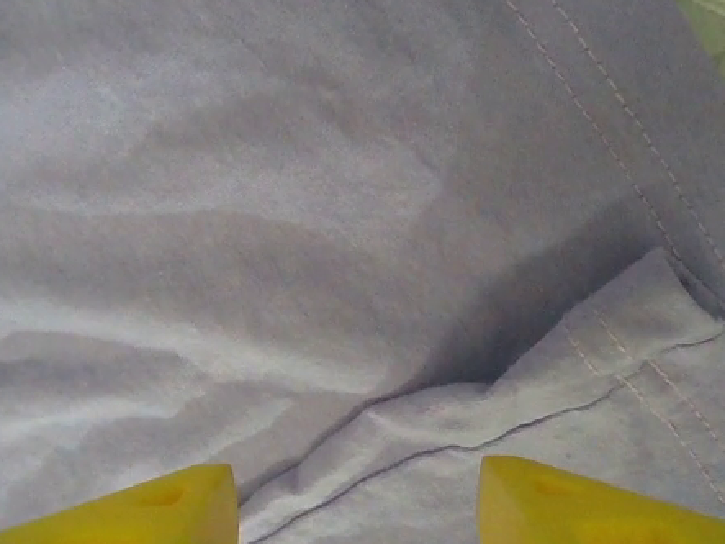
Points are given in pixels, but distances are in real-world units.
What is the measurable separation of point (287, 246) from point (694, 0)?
9.4cm

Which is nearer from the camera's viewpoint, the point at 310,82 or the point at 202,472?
the point at 202,472

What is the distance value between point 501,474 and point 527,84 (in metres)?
0.072

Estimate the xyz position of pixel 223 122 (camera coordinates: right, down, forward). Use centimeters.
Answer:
(-3.1, -3.3, 13.9)

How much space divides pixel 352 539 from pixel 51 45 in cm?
15.1

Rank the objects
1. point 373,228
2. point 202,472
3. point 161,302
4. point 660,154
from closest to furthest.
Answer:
1. point 202,472
2. point 660,154
3. point 373,228
4. point 161,302

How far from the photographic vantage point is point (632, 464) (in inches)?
5.92

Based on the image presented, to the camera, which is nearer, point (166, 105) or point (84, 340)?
point (166, 105)

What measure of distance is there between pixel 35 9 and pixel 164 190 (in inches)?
1.93

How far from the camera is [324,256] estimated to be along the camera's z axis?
0.485ft

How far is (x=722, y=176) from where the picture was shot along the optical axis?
0.118m

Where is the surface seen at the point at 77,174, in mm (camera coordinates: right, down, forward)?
(-71, -24, 157)

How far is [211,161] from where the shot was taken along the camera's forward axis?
0.145 m

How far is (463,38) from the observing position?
0.389ft

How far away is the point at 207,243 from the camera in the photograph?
0.155 m

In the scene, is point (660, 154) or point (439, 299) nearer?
point (660, 154)

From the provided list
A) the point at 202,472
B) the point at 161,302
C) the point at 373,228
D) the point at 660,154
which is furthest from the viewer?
the point at 161,302

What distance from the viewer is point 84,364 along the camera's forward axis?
0.610 feet

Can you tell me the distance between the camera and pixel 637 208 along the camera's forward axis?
0.409 feet

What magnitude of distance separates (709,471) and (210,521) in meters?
0.119

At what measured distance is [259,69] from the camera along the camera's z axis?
13.2cm

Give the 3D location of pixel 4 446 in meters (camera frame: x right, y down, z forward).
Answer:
(-0.118, 0.057, 0.208)

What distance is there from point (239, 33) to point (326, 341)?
74 millimetres
